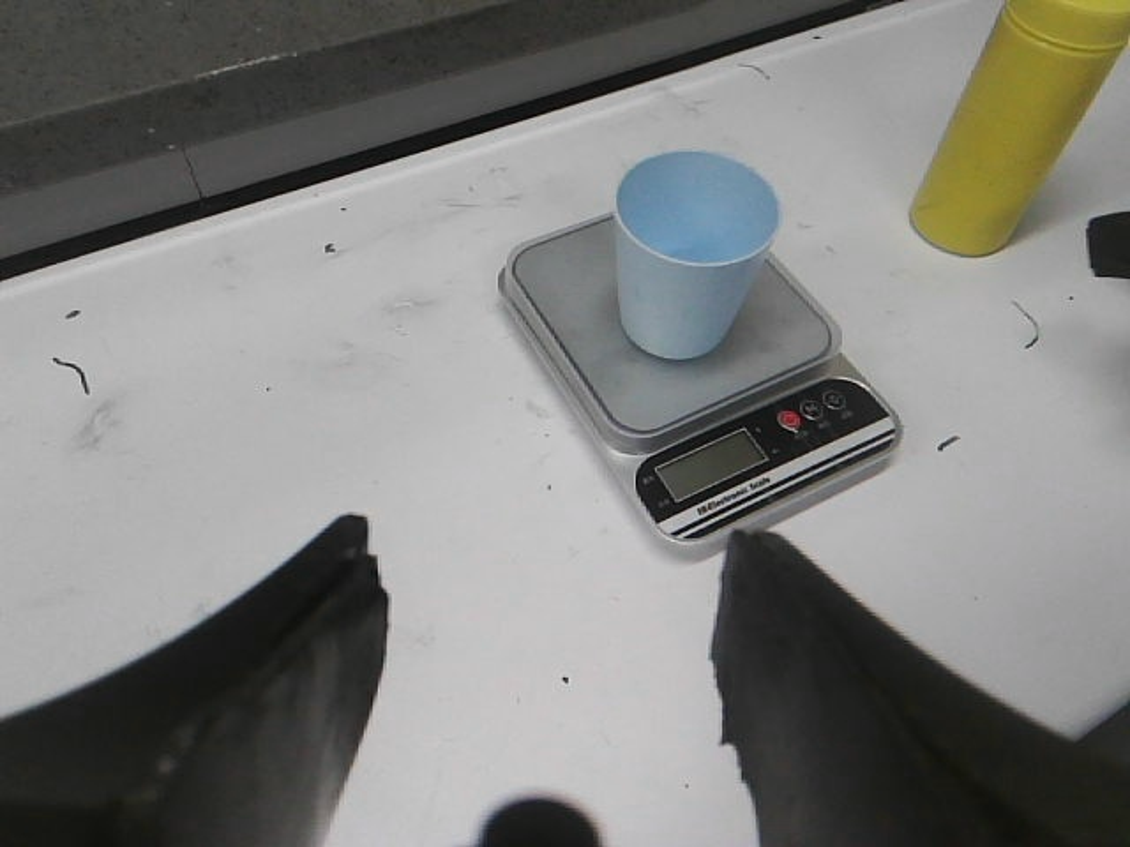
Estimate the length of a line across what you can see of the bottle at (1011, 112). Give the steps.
Physical size ~ 6.1 cm
Edges: (964, 89), (1067, 140)
Size in the image = sqrt((1067 - 964)**2 + (140 - 89)**2) = 115 px
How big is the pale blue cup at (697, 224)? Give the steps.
Physical size ~ 9.8 cm
Edges: (697, 152), (697, 355)
Size in the image = 355 - 152 = 203 px
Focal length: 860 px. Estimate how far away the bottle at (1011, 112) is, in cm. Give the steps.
Distance = focal length * physical size / size in the image = 860 * 6.1 / 115 = 45.6 cm
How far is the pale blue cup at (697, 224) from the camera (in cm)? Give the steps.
Distance = focal length * physical size / size in the image = 860 * 9.8 / 203 = 41.5 cm
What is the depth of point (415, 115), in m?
0.581
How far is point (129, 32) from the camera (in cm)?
49.9
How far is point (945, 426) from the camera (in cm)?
47.0
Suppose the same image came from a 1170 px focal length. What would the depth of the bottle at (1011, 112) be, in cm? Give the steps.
Distance = focal length * physical size / size in the image = 1170 * 6.1 / 115 = 62.1 cm
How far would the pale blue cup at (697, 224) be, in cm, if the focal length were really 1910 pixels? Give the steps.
Distance = focal length * physical size / size in the image = 1910 * 9.8 / 203 = 92.2 cm
